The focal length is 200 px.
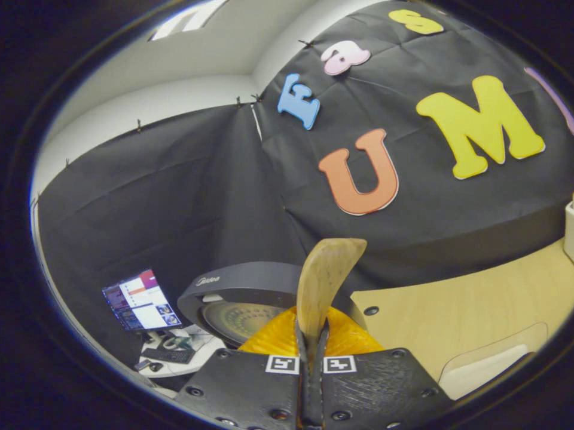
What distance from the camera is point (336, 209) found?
0.814 metres

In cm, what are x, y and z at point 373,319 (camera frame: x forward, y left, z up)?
(47.1, -25.6, -35.7)

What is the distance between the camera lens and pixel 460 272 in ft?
1.481

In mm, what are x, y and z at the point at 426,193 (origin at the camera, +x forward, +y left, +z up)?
(500, -430, 90)

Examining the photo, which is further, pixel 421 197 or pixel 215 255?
pixel 215 255

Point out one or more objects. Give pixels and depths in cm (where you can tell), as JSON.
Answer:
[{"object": "container", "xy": [485, 364]}, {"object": "lid", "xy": [240, 299]}, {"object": "spoon", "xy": [323, 281], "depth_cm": 9.4}]

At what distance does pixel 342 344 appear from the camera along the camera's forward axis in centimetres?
7.6

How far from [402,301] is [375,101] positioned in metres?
0.782

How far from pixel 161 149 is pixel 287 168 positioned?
83.0 centimetres

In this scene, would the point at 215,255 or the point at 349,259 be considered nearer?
the point at 349,259

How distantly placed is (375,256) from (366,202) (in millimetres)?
251

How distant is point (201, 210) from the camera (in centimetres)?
95.5

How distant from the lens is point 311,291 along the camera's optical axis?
0.307 ft

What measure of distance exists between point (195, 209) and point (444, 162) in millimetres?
1092

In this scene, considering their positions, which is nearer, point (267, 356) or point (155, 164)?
point (267, 356)

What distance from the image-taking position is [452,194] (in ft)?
1.414

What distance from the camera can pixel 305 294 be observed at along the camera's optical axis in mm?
94

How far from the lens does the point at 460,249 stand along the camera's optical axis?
440 mm
